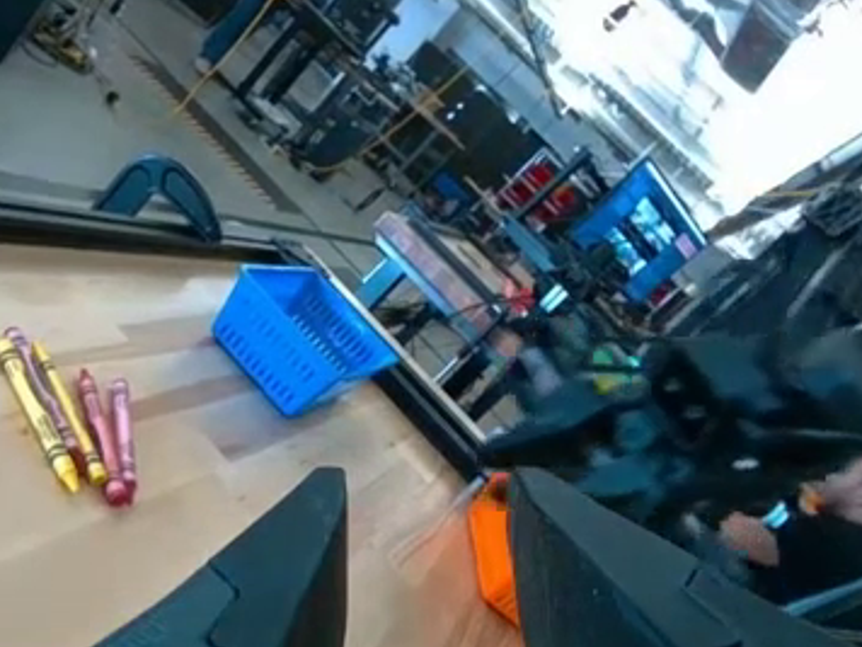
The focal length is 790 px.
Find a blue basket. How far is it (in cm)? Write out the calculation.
Position in the image: (294, 333)
Edge pixels: (239, 270), (344, 388)
Span in the image = sqrt((344 - 239)^2 + (388 - 270)^2) = 158 px
Actual span: about 11.0 cm
Distance = focal length * actual span / span in the image = 790 * 11.0 / 158 = 55.0 cm
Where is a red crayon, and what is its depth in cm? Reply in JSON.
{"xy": [115, 488], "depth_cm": 36.6}
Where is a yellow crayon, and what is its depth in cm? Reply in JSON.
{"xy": [8, 355], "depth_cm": 37.8}
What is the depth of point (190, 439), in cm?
45.4
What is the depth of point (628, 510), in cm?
37.1
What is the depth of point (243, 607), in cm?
6.5
